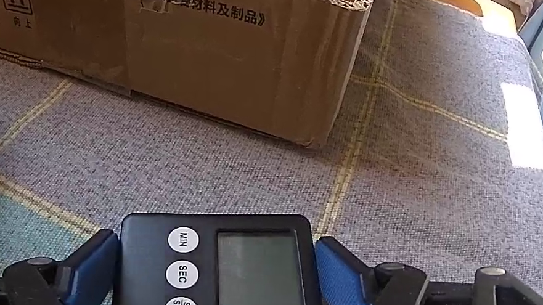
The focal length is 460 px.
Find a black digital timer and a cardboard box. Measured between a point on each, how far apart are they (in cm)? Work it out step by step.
Black digital timer: pixel (200, 284), depth ≈ 12.8 cm
Cardboard box: pixel (207, 36), depth ≈ 18.7 cm
Gap in the image plane ≈ 8.4 cm
Depth gap = 18.7 − 12.8 = 5.9 cm
Distance = √(gap in the image plane² + depth gap²) = √(8.4² + 5.9²) = 10.3 cm
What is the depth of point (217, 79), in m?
0.200
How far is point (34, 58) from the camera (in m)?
0.239
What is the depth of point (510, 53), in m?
0.311
